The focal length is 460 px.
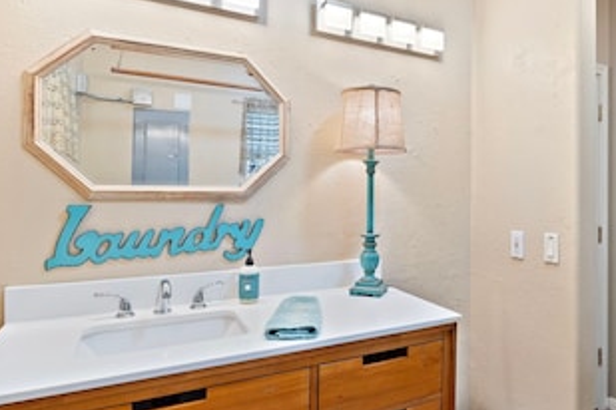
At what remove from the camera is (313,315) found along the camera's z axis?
139 centimetres

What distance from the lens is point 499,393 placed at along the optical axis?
192 centimetres

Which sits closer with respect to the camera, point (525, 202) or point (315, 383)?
point (315, 383)

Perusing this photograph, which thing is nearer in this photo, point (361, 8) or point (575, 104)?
point (575, 104)

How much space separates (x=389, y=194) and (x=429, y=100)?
1.57ft

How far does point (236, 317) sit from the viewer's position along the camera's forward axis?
4.99 ft

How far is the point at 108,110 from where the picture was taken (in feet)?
5.27

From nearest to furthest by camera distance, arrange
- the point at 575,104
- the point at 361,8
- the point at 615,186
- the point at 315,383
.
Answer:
1. the point at 315,383
2. the point at 575,104
3. the point at 361,8
4. the point at 615,186

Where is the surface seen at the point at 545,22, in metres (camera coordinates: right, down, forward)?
(0.95, -0.73, 1.64)

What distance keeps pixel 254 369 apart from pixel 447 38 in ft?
5.43

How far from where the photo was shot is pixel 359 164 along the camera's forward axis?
190 centimetres

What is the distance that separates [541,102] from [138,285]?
1.59m

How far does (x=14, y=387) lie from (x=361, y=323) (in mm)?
778

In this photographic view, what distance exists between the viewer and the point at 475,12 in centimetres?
205

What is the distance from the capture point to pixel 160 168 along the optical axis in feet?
5.41

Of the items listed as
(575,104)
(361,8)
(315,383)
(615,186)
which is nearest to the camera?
(315,383)

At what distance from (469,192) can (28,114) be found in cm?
167

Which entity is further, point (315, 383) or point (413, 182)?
point (413, 182)

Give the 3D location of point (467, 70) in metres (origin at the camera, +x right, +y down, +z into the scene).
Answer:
(0.78, -0.65, 2.07)

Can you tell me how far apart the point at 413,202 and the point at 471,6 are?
100 cm

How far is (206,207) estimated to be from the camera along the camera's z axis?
5.58 ft

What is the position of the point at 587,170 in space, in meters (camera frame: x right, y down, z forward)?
(1.06, -0.13, 1.54)

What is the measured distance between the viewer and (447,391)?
139 centimetres
